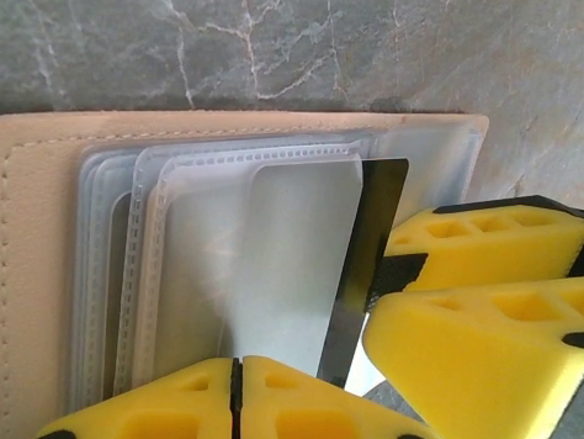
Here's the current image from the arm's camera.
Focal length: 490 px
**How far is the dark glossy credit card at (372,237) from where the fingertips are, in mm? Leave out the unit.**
57

